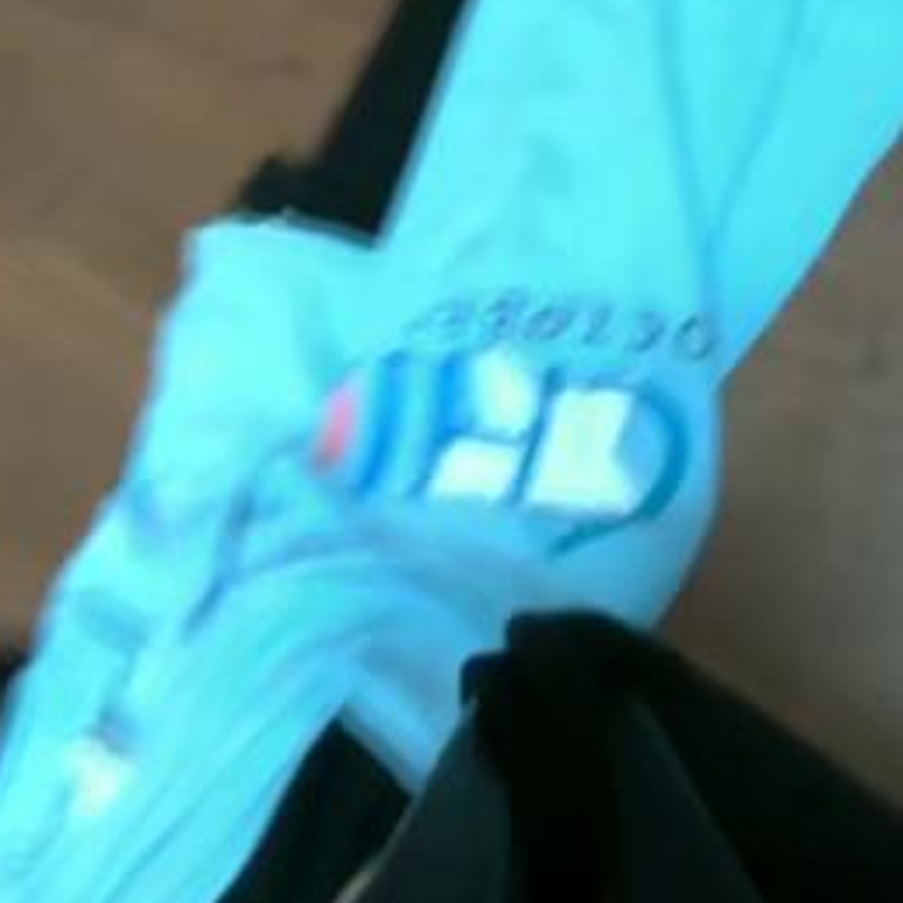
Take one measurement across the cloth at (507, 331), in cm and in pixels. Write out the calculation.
True size ≈ 18.6 cm
Edge pixels: (279, 221), (717, 432)
Size in the image = √((717 − 279)² + (432 − 221)²) = 486 px
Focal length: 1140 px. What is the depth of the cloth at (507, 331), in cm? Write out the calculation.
Depth = focal length × true size / size in the image = 1140 × 18.6 / 486 = 43.6 cm
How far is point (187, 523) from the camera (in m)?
0.418
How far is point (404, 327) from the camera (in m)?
0.408
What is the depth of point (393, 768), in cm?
38.4
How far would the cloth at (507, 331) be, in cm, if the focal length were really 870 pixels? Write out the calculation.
Depth = focal length × true size / size in the image = 870 × 18.6 / 486 = 33.3 cm
